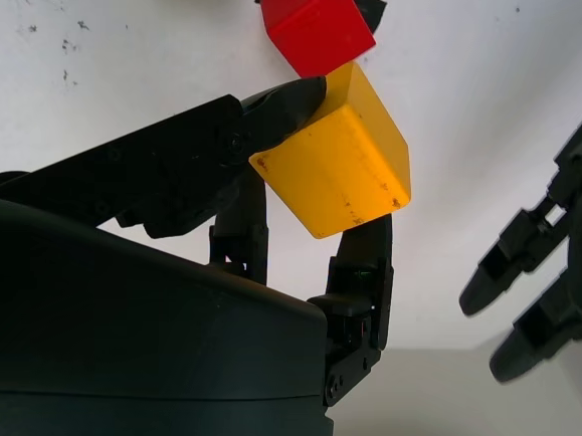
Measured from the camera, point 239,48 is 27.2 centimeters away.
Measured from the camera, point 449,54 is 29.6 centimeters away.
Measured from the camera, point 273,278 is 53.9 centimeters away.
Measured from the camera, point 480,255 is 56.6 centimeters away.
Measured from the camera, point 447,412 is 89.7 centimeters away.
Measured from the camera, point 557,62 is 31.2 centimeters away.
